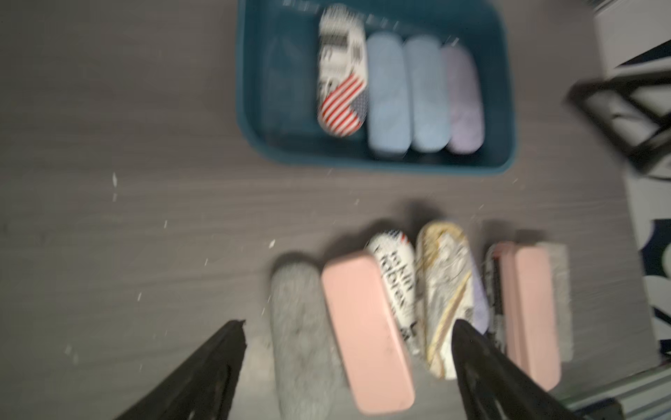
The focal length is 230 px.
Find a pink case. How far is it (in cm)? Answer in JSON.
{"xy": [376, 361], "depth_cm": 25.6}
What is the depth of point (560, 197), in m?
0.424
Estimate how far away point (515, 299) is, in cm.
30.1
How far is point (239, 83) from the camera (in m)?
0.226
